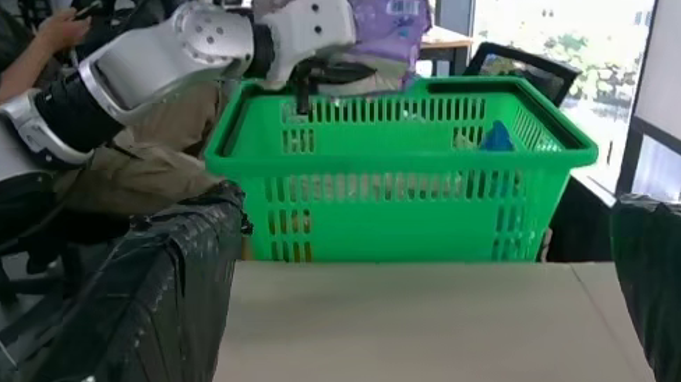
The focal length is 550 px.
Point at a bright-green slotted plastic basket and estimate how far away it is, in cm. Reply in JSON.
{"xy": [383, 177], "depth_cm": 56.6}
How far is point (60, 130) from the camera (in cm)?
38.9
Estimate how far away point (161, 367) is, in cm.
6.4
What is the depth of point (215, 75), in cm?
41.2
